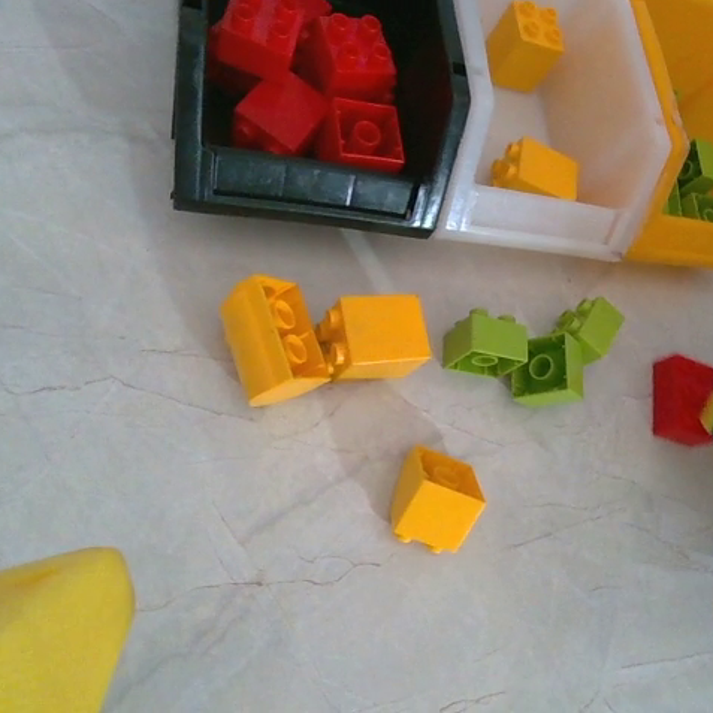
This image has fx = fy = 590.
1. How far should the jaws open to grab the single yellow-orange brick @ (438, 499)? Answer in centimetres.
4.0 centimetres
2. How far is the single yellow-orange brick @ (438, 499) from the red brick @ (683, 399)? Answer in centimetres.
17.3 centimetres
